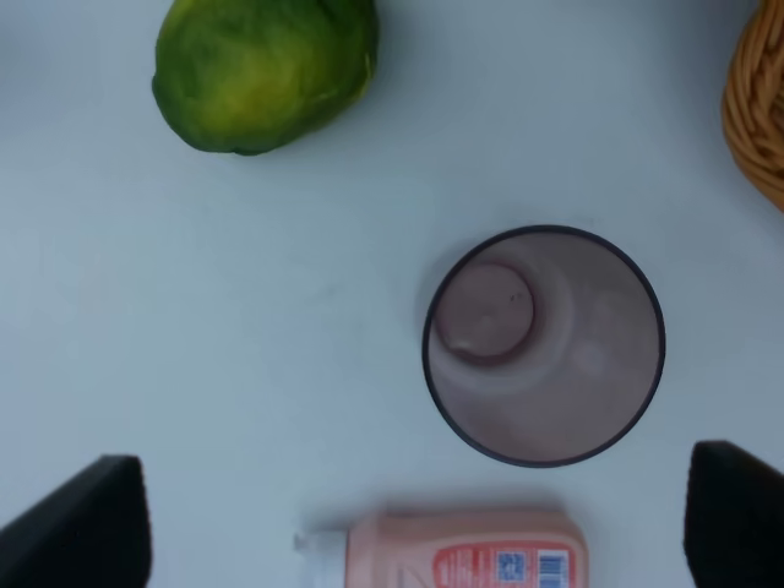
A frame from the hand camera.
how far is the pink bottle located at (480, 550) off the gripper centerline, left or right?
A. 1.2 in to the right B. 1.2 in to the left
A
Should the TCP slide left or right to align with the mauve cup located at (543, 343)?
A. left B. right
B
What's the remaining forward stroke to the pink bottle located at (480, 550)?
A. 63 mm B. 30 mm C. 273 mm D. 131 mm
D
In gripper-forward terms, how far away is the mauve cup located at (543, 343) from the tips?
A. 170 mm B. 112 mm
A
